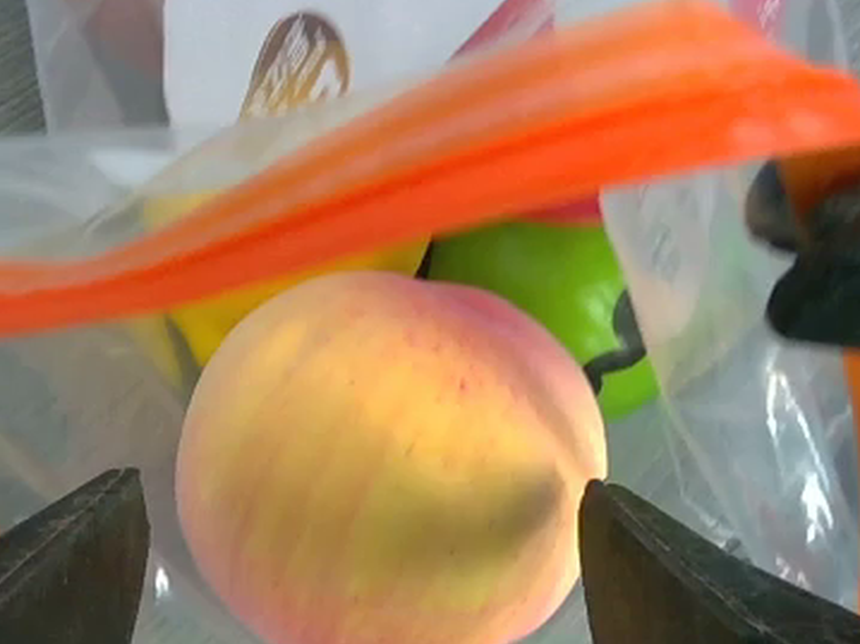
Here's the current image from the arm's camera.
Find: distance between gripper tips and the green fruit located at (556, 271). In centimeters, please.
My estimate: 7.4 centimetres.
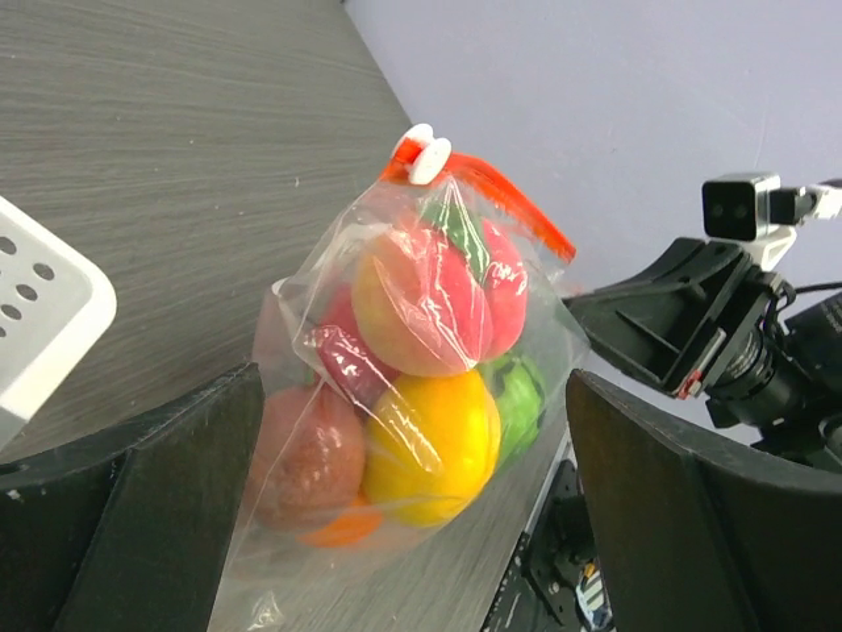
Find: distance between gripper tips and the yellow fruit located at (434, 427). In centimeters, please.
My estimate: 8.1 centimetres.
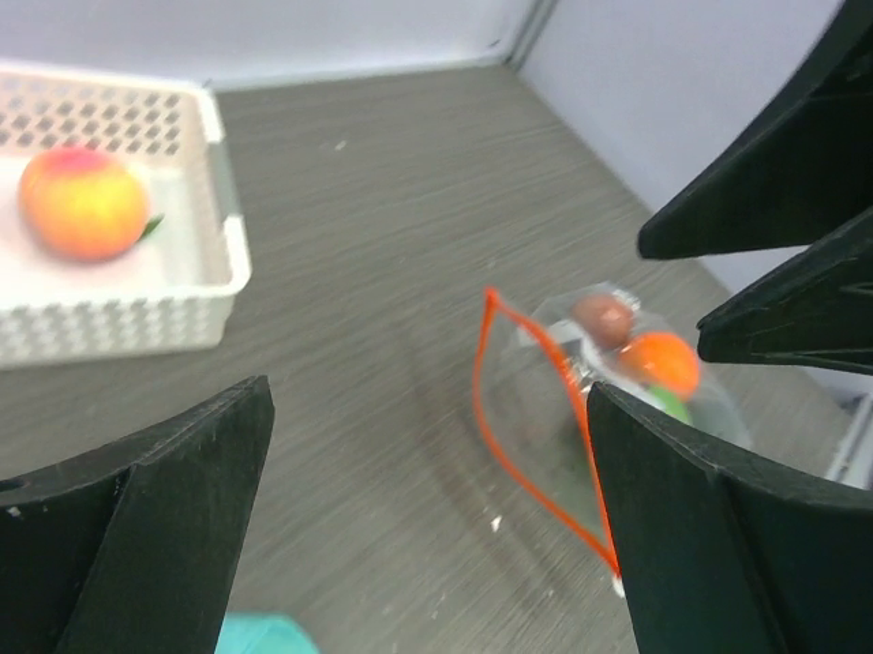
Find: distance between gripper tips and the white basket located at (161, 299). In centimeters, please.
My estimate: 24.2 centimetres.
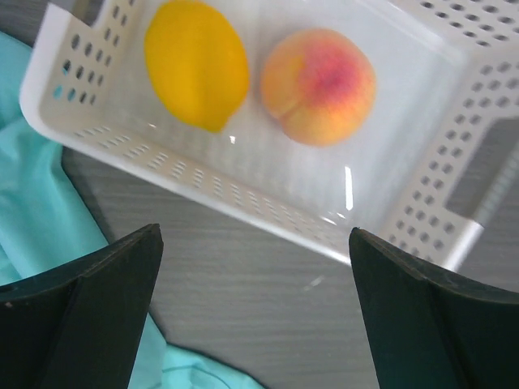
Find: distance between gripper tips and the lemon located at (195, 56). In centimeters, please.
My estimate: 11.5 centimetres.
